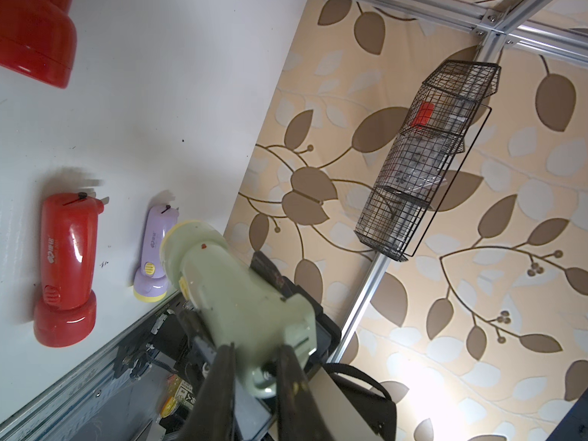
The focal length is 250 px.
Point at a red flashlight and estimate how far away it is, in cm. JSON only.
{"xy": [65, 304], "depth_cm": 20.9}
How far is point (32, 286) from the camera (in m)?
0.21
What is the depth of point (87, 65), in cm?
18.4
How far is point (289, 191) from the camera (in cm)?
72.4
